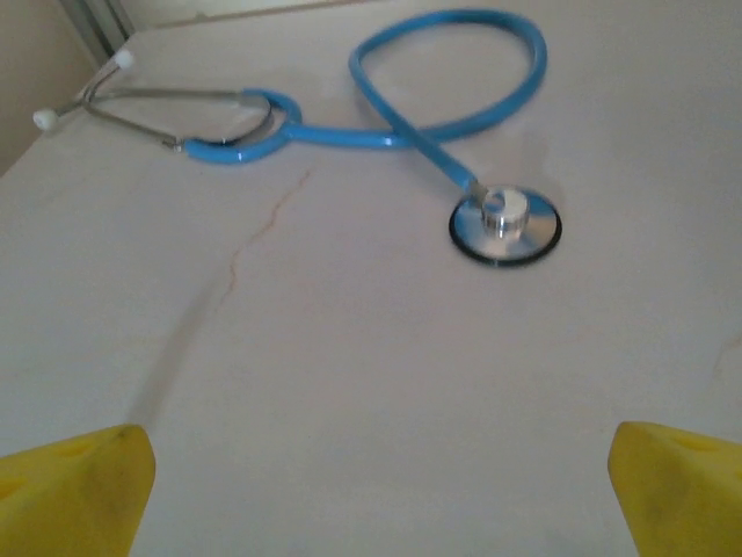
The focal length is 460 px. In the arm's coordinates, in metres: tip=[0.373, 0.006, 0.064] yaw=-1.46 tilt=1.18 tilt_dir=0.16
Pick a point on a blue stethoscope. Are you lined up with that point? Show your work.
Blue stethoscope: pixel (373, 137)
Where the gripper would land, going straight down: (400, 513)
Gap right in the picture ≈ -0.004 m
Gap up in the picture ≈ 0.178 m
Picture right, in the arm's axes = (cos(yaw), sin(yaw)) = (cos(-1.46), sin(-1.46)) = (0.111, -0.994)
Picture up, in the arm's axes = (-sin(yaw), cos(yaw)) = (0.994, 0.111)
Move = gap right × picture right + gap up × picture up = -0.004 × (0.111, -0.994) + 0.178 × (0.994, 0.111) = (0.176, 0.024) m
Goal = tip + move = (0.373, 0.006) + (0.176, 0.024) = (0.549, 0.030) m
Distance to move = √(0.176² + 0.024²) = 0.178 m
Lined up (within 0.02 m)? 0.178 ≥ 0.02, so no
